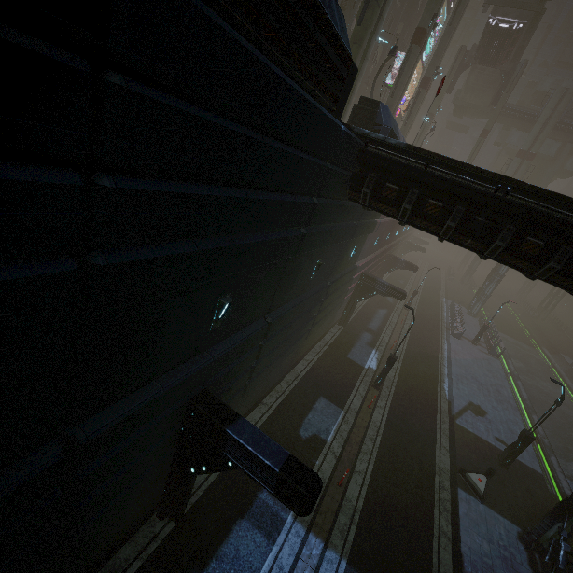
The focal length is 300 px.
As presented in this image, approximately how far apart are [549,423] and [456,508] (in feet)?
59.8

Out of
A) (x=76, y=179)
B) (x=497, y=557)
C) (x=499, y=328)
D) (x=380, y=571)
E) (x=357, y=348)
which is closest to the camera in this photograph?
(x=76, y=179)

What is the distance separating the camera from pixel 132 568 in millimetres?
7961

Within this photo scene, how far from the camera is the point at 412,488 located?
42.9 feet

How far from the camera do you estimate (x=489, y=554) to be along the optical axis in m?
11.6

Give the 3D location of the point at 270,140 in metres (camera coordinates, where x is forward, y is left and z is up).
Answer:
(5.20, 0.28, 2.54)

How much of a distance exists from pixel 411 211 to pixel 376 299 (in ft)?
83.4

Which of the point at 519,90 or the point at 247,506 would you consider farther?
the point at 519,90

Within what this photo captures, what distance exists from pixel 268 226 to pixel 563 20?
239 feet

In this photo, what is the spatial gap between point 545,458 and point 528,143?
41725 millimetres

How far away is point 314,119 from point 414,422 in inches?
673

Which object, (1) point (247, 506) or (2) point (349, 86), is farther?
(1) point (247, 506)

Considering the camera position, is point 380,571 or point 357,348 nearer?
point 380,571

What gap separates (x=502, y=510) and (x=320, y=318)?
1216cm

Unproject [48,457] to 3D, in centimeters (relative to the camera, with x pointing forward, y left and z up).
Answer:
(435, 345, -248)

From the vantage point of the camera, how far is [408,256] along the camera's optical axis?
65753 millimetres

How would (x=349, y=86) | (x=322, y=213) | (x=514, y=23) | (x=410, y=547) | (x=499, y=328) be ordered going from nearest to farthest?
(x=349, y=86)
(x=322, y=213)
(x=410, y=547)
(x=514, y=23)
(x=499, y=328)

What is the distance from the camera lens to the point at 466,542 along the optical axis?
11.7m

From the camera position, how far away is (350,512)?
36.8 feet

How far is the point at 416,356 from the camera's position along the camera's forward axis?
24.3 metres

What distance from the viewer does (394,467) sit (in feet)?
45.2

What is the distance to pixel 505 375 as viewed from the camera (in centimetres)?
2945

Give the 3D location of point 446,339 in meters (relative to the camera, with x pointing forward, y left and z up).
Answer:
(29.98, -16.18, -5.32)
